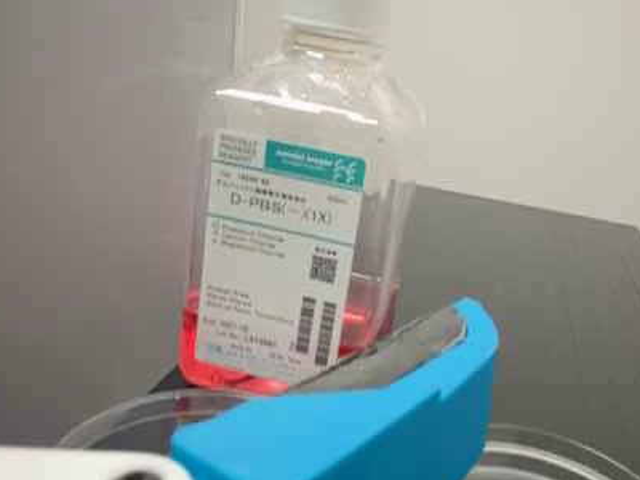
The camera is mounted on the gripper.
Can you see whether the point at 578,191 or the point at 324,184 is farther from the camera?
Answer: the point at 578,191
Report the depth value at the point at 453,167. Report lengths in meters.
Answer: roughly 1.042 meters
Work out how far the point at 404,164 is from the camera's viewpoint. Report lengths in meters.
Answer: roughly 0.268 meters
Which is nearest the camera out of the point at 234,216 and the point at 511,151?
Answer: the point at 234,216
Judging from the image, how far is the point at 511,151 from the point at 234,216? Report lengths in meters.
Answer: roughly 0.827 meters
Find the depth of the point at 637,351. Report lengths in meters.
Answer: roughly 0.370 meters
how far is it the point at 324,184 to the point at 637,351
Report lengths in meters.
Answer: roughly 0.227 meters
